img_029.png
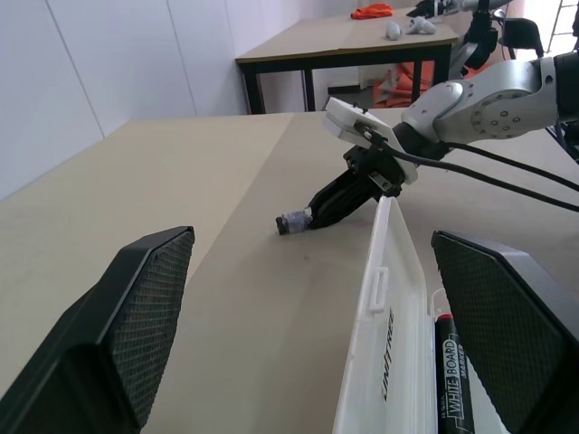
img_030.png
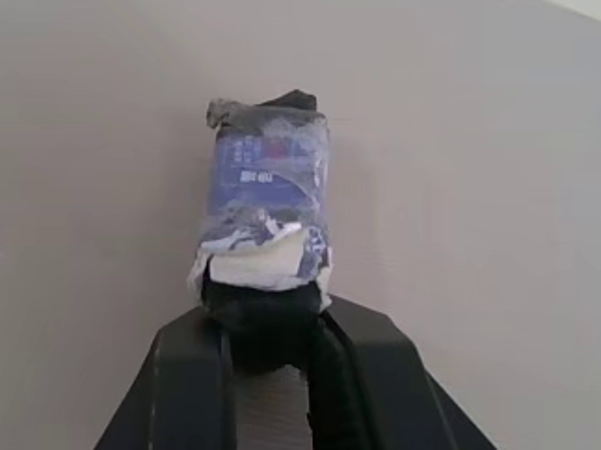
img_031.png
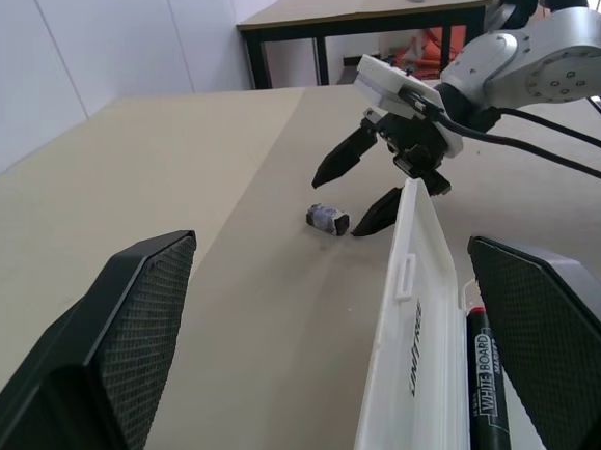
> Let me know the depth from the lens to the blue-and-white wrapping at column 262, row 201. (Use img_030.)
About 9.8 cm.
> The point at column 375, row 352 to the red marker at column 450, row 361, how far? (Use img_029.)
About 8.0 cm.
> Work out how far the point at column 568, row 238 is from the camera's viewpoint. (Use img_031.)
About 31.2 cm.
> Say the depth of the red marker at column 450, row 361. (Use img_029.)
About 21.1 cm.
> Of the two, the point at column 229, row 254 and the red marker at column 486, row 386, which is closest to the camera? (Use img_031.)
The red marker at column 486, row 386.
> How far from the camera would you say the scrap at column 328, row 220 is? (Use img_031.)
About 35.4 cm.
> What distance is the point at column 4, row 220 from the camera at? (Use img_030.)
About 11.3 cm.
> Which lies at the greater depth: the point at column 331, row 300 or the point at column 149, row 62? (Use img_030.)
The point at column 149, row 62.
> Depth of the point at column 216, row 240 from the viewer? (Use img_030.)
About 9.4 cm.
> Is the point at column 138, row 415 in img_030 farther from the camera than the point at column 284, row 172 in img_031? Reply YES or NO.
NO.
